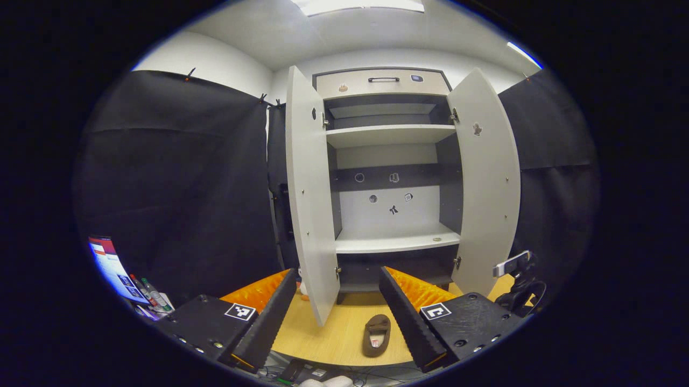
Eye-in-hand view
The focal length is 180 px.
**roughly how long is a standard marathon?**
About 42.2 km

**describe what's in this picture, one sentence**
A gripper with two black and orange fingers faces a cabinet with its white doors open, with a brown shoe on the wooden surface in front and black curtains around the sides.

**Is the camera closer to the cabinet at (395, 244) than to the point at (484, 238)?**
no

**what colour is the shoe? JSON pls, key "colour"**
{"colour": "brown"}

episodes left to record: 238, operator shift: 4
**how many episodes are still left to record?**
238 episodes

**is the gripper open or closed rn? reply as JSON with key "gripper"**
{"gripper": "open"}

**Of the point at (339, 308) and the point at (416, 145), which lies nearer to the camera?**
the point at (339, 308)

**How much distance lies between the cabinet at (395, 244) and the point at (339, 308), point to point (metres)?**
approx. 0.397 m

